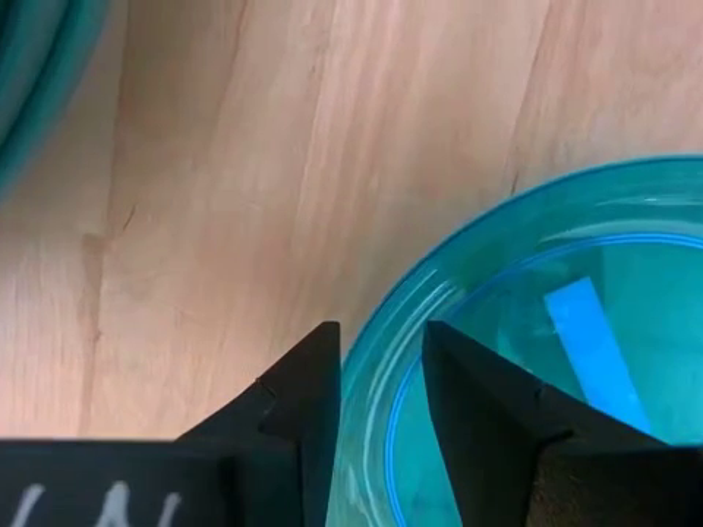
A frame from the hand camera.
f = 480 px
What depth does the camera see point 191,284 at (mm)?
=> 113 millimetres or so.
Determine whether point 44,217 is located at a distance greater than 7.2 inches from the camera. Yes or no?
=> No.
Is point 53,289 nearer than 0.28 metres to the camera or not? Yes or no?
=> Yes.
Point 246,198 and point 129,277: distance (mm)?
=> Close to 35 millimetres.
